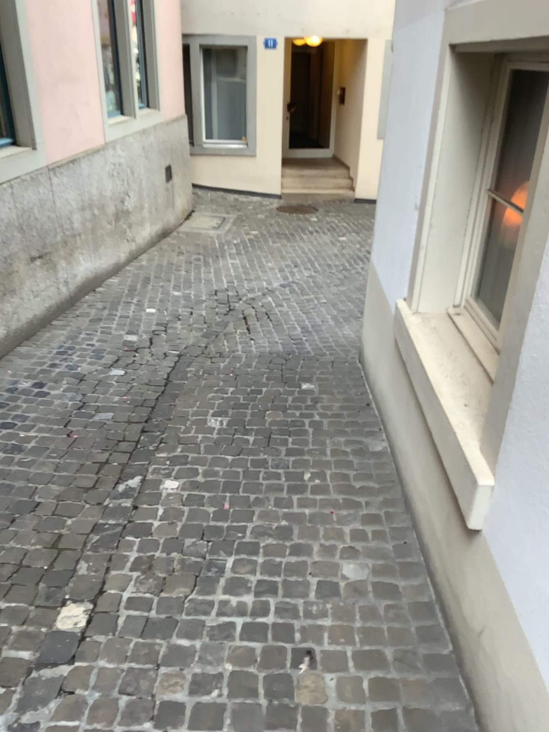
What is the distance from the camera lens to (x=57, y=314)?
15.7 ft

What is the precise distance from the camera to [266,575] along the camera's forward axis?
2.21 metres

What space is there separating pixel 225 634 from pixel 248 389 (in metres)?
1.92

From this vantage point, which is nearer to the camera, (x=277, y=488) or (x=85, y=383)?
(x=277, y=488)

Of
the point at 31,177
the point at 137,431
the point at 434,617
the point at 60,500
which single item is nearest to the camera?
the point at 434,617

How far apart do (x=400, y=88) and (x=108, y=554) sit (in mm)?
2381

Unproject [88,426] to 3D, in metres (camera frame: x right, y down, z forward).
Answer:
(-0.99, 0.37, 3.26)

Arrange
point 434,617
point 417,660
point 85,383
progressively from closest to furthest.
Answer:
point 417,660 < point 434,617 < point 85,383

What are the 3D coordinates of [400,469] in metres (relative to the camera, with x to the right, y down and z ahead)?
(0.56, 0.49, 2.68)

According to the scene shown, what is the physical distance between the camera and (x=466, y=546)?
179 cm

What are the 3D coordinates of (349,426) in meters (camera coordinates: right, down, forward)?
(0.41, 0.37, 3.27)

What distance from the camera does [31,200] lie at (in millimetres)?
4367

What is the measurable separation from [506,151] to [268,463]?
5.61ft

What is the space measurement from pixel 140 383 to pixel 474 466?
8.39ft

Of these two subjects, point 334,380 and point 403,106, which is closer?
point 403,106

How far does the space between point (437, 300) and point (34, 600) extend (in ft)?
6.35

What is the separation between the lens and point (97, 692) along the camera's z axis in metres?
1.76

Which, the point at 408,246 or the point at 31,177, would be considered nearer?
the point at 408,246

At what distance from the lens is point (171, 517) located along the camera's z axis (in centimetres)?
254

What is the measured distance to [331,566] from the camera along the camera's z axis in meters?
2.25

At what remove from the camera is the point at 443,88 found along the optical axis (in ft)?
7.49

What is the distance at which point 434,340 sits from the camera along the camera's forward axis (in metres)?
2.36

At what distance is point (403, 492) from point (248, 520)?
2.25 feet
